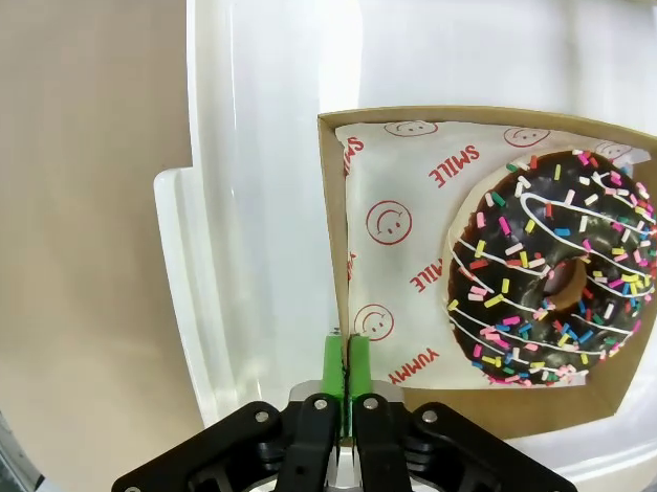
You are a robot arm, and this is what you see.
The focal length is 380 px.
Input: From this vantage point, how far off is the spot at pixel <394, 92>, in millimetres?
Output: 134 millimetres.
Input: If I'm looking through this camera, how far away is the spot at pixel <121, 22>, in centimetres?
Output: 13.9 centimetres.
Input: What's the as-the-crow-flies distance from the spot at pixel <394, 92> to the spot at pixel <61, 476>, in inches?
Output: 16.9 inches.
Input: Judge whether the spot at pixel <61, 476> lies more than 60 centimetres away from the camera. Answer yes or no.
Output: No.
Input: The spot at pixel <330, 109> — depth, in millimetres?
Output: 139 millimetres.
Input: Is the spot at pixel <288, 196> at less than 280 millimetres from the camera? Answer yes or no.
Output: Yes.
